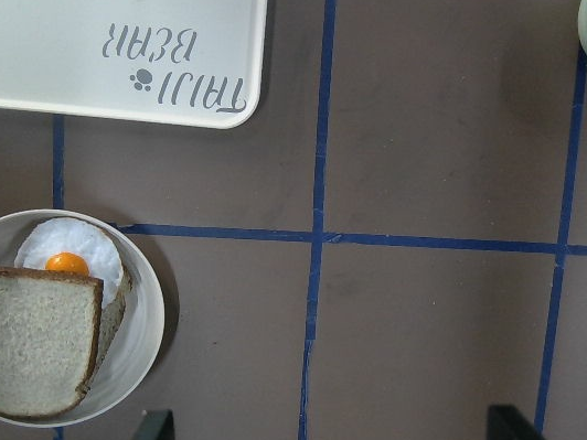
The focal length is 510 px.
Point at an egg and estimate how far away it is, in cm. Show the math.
Location: (62, 244)
Edges: (29, 234), (121, 277)
Apparent size = sqrt((121 - 29)^2 + (277 - 234)^2) = 102 px
Real size: about 9.0 cm
Depth = focal length * real size / apparent size = 510 * 9.0 / 102 = 45.0 cm
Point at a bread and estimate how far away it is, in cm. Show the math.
Location: (35, 319)
Edges: (34, 270), (34, 417)
Apparent size = 417 - 270 = 147 px
Real size: about 13.9 cm
Depth = focal length * real size / apparent size = 510 * 13.9 / 147 = 48.2 cm
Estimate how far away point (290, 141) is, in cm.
48.1
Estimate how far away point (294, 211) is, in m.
0.489
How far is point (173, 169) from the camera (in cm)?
48.2
